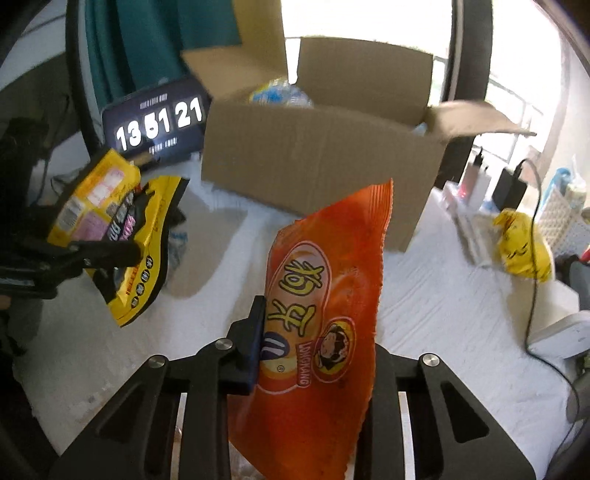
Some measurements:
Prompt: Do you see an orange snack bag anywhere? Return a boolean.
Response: true

